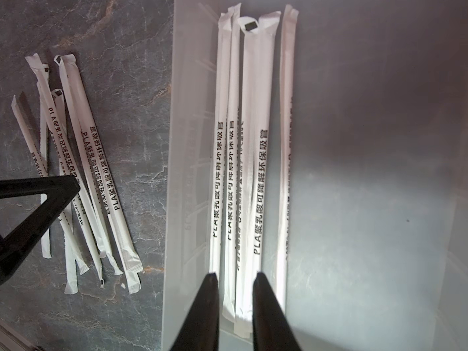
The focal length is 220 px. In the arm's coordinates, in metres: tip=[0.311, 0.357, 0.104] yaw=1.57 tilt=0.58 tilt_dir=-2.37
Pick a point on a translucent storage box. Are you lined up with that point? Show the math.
Translucent storage box: pixel (424, 103)
Where the gripper would land: (280, 224)
Error right in the picture ≈ 0.086 m
Error up in the picture ≈ 0.082 m
Picture right, in the arm's axes = (cos(yaw), sin(yaw)) = (cos(1.57), sin(1.57)) = (0.001, 1.000)
Picture up, in the arm's axes = (-sin(yaw), cos(yaw)) = (-1.000, 0.001)
Move = error right · picture right + error up · picture up = 0.086 · (0.001, 1.000) + 0.082 · (-1.000, 0.001) = (-0.082, 0.086) m
New position = tip + move = (0.311, 0.357) + (-0.082, 0.086) = (0.229, 0.443) m
Distance to move = √((-0.082)² + 0.086²) = 0.119 m
Lined up (within 0.02 m)? 0.119 ≥ 0.02, so no
